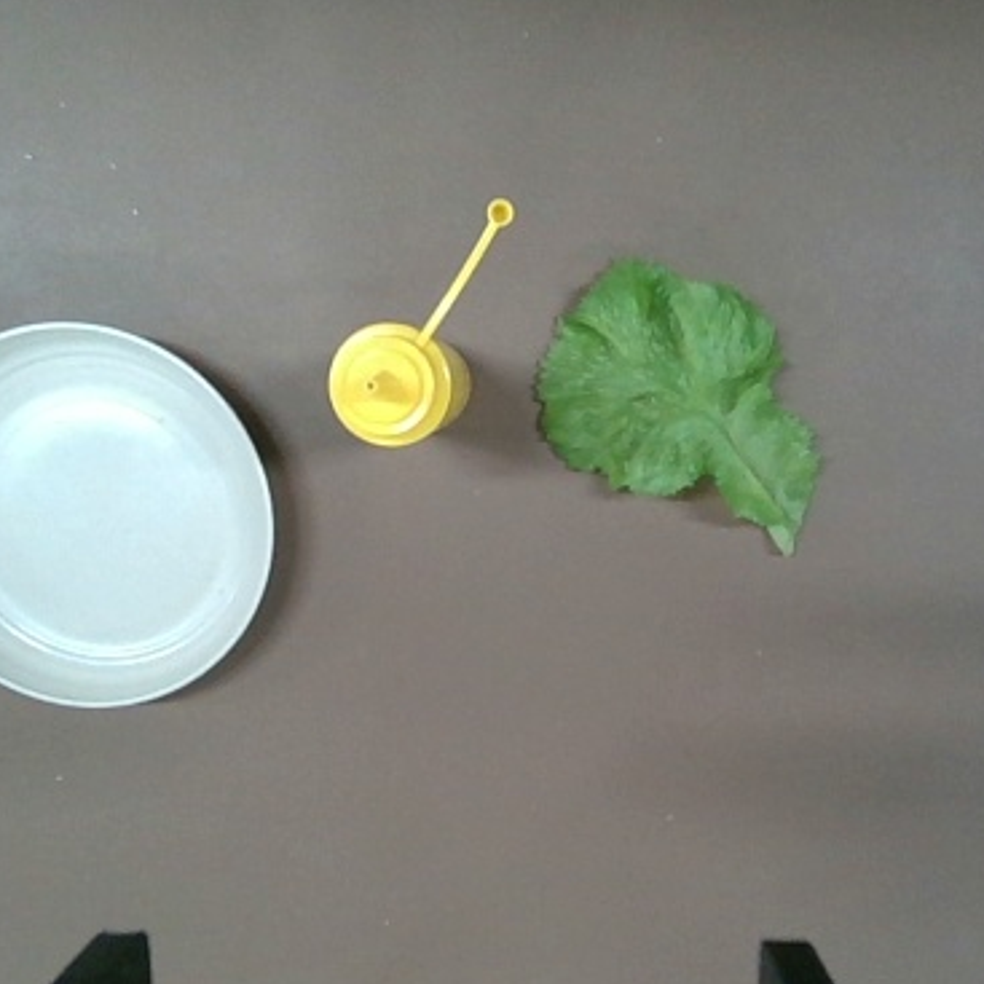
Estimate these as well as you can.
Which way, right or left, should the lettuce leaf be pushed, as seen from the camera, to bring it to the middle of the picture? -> left
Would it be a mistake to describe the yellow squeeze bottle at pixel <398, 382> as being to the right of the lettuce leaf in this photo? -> yes
